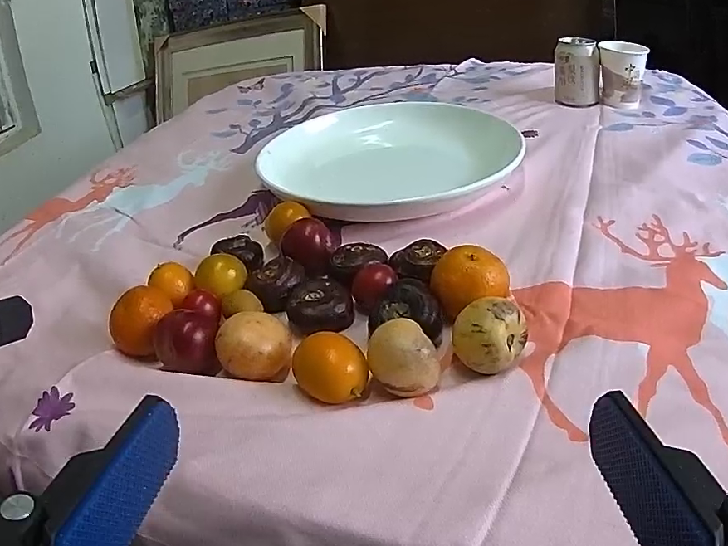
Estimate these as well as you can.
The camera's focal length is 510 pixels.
Hey, how wide's the pale yellow round fruit near (404, 361)?
about 33 millimeters
From this photo, how wide is the speckled yellow fruit near (491, 327)?
about 40 millimeters
which one is more distant the pale yellow round fruit near (404, 361) or the white bowl
the white bowl
How far does the speckled yellow fruit near (491, 327) lie from the point of view of this shot?
about 251 millimeters
Quick one: the orange near (468, 275) or the paper cup, which is farther out from the camera?
the paper cup
